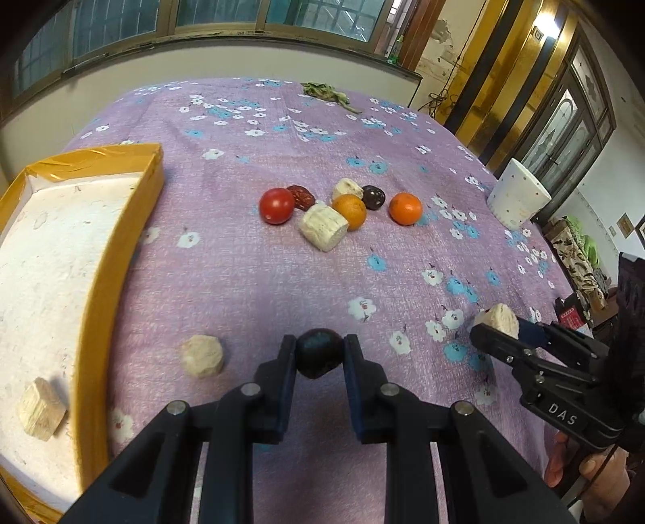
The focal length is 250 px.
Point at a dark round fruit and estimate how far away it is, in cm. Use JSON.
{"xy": [318, 357], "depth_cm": 11.2}
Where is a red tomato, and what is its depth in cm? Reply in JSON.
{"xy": [276, 205], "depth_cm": 18.6}
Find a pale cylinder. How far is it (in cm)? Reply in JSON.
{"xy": [323, 226], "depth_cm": 17.8}
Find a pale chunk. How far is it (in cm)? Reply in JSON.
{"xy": [201, 356], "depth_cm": 11.8}
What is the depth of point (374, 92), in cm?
105.5
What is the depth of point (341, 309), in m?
0.173
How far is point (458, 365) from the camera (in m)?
0.168
